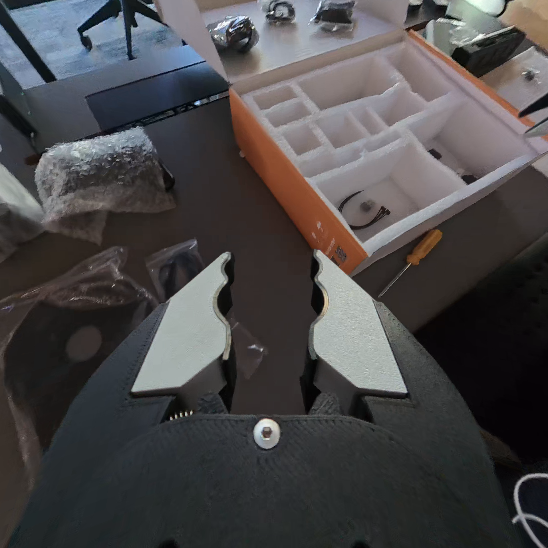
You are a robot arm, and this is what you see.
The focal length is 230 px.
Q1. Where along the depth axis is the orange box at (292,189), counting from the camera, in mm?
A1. about 287mm

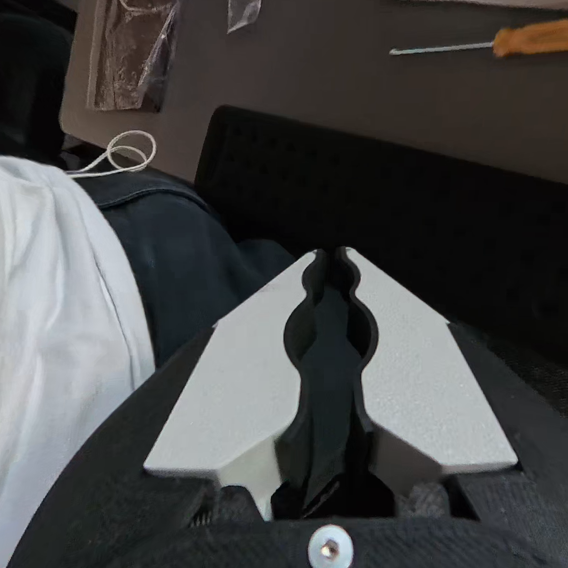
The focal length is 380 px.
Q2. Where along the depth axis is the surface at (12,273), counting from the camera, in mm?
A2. about 184mm

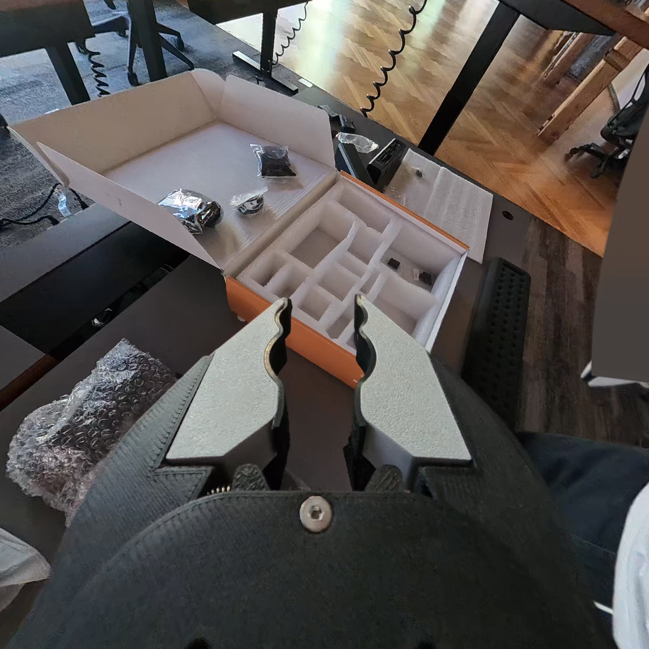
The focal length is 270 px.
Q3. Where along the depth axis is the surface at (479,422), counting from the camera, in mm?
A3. about 71mm

